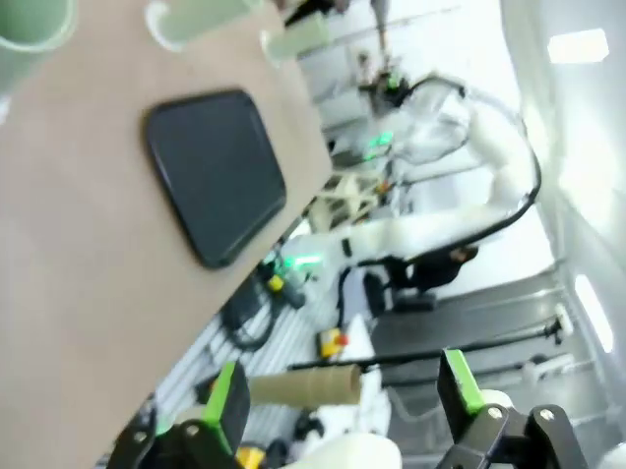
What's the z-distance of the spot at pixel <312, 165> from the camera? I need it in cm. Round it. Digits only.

99

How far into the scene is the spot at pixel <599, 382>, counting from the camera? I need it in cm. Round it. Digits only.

228

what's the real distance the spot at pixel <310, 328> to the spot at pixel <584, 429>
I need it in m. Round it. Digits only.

2.80

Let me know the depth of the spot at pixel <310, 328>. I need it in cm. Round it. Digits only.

113

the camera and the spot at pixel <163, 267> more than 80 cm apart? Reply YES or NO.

NO.

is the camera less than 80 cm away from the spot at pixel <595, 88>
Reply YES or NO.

NO.

